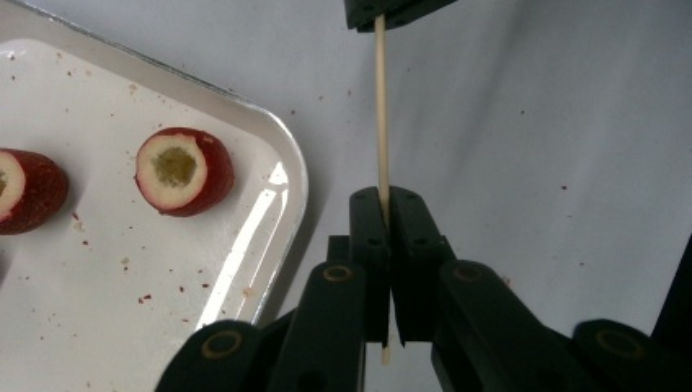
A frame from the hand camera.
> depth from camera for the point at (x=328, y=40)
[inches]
5.5 in
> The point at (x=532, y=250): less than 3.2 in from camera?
no
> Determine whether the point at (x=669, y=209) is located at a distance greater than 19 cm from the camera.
no
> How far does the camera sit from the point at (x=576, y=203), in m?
0.135 m
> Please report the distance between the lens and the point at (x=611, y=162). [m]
0.136 m
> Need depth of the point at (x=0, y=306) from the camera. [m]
0.134 m
